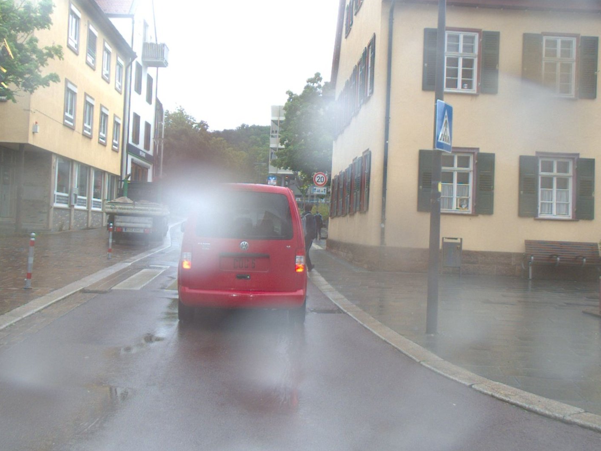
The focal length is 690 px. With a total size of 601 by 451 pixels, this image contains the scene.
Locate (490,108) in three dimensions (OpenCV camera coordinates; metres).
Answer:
(5.03, -2.96, 18.37)

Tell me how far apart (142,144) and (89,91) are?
12.7m

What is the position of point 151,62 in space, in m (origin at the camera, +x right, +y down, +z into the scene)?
(-9.99, -10.43, 45.81)

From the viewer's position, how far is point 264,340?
27.6 ft

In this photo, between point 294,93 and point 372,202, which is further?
point 294,93

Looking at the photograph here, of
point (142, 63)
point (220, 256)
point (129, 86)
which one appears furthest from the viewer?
point (142, 63)

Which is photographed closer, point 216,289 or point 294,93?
point 216,289

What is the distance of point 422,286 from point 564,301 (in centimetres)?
380

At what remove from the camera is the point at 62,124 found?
29.4 meters

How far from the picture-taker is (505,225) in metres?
18.3

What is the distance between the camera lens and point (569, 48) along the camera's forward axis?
1854 cm

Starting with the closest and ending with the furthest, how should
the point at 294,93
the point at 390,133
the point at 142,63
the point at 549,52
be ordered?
the point at 390,133 < the point at 549,52 < the point at 294,93 < the point at 142,63

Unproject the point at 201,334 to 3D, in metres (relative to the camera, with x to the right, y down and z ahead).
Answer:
(-1.20, 1.26, 8.36)

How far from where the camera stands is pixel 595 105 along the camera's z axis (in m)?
18.5

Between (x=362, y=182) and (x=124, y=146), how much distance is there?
2483 centimetres

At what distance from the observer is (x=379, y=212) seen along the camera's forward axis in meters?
18.1

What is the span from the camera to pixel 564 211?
1857 cm

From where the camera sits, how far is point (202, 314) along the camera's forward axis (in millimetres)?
8431

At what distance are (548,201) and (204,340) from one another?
42.5 ft

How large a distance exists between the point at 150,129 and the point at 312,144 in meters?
18.0

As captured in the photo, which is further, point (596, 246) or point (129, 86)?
point (129, 86)

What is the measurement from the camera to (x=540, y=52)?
18362mm

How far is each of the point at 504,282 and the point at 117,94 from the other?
2787 cm
